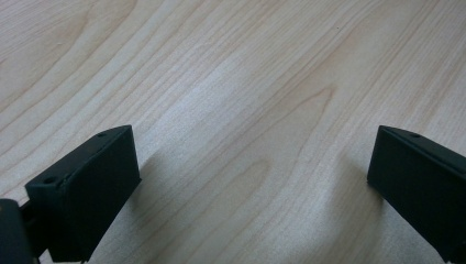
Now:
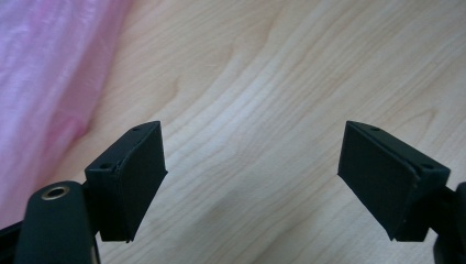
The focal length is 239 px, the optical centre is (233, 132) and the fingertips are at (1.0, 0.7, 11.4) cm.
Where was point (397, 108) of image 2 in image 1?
[290, 87]
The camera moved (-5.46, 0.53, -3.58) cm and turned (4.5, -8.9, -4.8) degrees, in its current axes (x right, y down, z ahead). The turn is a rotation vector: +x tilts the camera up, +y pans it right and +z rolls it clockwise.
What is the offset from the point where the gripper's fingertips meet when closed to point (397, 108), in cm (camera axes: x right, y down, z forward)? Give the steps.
Match in image 1: (290, 87)
Lens distortion: small
Without the rotation = (290, 87) rotated by (-4.5, 8.9, 4.8) degrees = (333, 111)
Shift in x = 333 - 397 = -64 px
Pixels from centre = 333 - 233 = 100 px
Depth = (focal length · move right - pixels from centre · move ahead) / shift = (239 · (-5.46) - 100 · (-3.58)) / (-64) = (-1304.94 - (-358)) / (-64) = -946.94 / (-64) = 14.8 cm
Right of the camera = (x - centre x) · depth / focal length = (397 - 233) · 14.8 / 239 = 10.2 cm
Down from the camera = (y - centre y) · depth / focal length = (108 - 132) · 14.8 / 239 = -1.5 cm
Offset = (right, down, depth) - fingertips = (10.2, -1.5, 14.8) - (1.0, 0.7, 11.4) = (9.2, -2.2, 3.4) cm
Between the fingers? no
